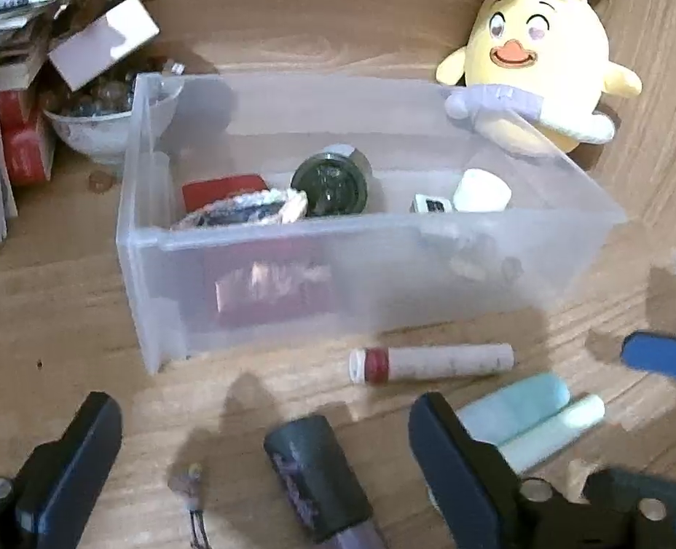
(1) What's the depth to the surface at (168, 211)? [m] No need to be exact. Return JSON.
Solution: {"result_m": 0.24}
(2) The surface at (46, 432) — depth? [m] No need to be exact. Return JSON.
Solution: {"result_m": 0.15}
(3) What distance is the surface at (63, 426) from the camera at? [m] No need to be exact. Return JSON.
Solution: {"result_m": 0.15}
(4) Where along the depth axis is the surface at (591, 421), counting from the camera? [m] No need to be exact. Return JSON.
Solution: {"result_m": 0.19}
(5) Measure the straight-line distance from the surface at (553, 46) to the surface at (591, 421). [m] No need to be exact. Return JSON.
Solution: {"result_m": 0.31}
